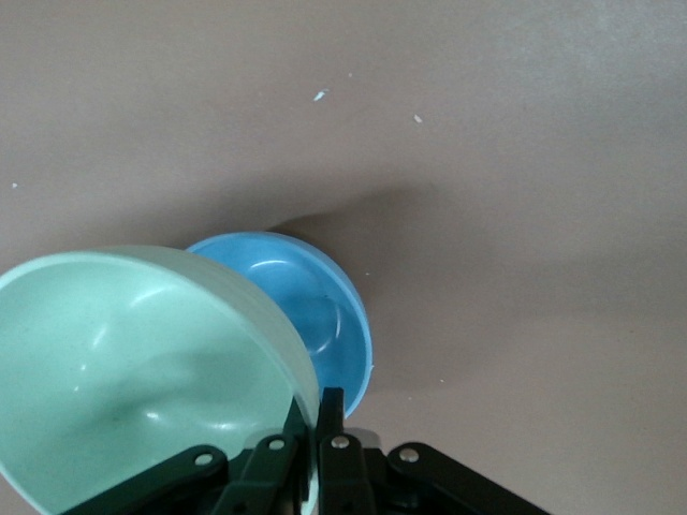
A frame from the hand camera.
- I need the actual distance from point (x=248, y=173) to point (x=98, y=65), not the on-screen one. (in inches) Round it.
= 5
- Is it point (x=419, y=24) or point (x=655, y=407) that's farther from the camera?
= point (x=655, y=407)
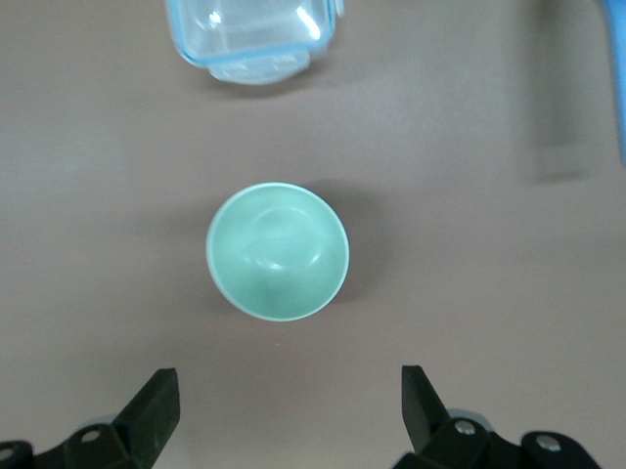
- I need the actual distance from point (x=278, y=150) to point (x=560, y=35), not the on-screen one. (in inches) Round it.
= 11
